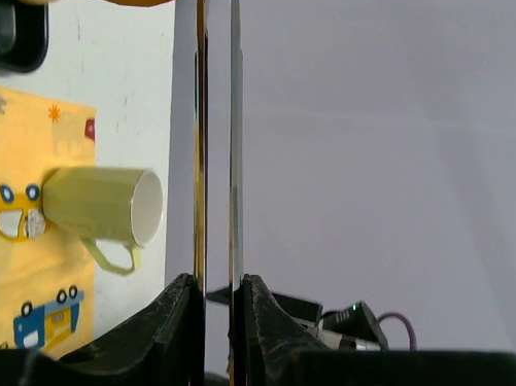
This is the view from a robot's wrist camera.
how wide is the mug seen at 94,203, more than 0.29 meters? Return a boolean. false
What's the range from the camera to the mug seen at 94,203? about 15.6 inches
